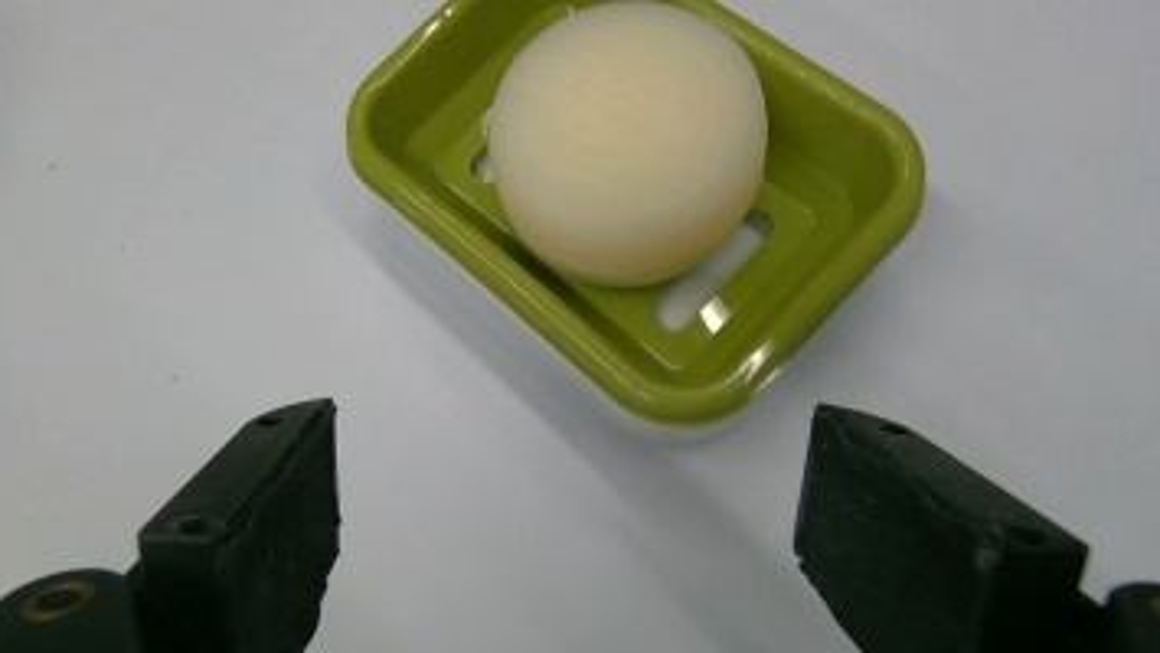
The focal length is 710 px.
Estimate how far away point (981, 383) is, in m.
0.174
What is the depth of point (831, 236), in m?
0.182
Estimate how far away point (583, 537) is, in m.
0.182
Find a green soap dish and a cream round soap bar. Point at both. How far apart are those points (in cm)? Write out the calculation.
Green soap dish: pixel (847, 177), depth: about 17.7 cm
Cream round soap bar: pixel (629, 132), depth: about 16.1 cm
Difference across the image: about 5.8 cm
Depth difference = 17.7 - 16.1 = 1.6 cm
Distance = sqrt(difference across the image^2 + depth difference^2) = sqrt(5.8^2 + 1.6^2) = 6.0 cm
